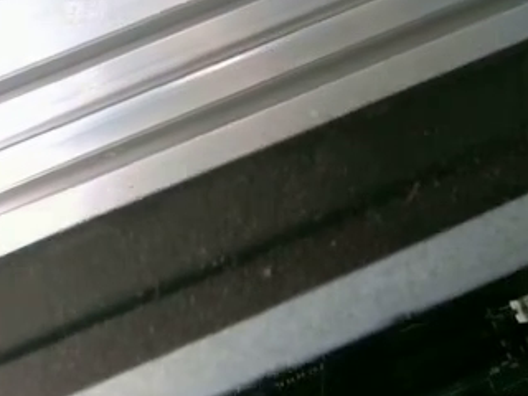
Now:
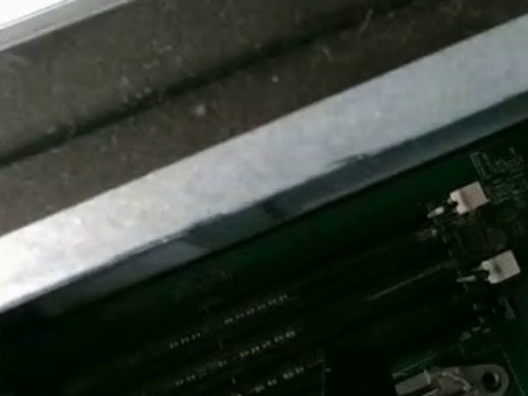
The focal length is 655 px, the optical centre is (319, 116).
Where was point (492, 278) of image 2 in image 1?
[520, 317]
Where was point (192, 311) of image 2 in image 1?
hidden
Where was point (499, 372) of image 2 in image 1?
out of view
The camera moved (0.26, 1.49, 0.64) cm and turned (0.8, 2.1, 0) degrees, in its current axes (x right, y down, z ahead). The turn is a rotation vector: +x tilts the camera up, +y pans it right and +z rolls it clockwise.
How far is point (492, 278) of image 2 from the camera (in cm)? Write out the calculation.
Same point in image 1: (520, 317)
Lens distortion: small
Without the rotation = (520, 317) rotated by (-0.8, -2.1, 0) degrees = (495, 325)
Shift in y = 325 - 278 = 47 px
Pixels from centre = 325 - 116 = 209 px
Depth = (focal length * move down - pixels from centre * move ahead) / shift = (655 * 1.49 - 209 * 0.64) / 47 = (975.95 - 133.76) / 47 = 842.19 / 47 = 17.9 cm
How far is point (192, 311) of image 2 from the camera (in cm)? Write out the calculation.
Same point in image 1: hidden, so can't triangulate
Depth by eye: about 18.9 cm
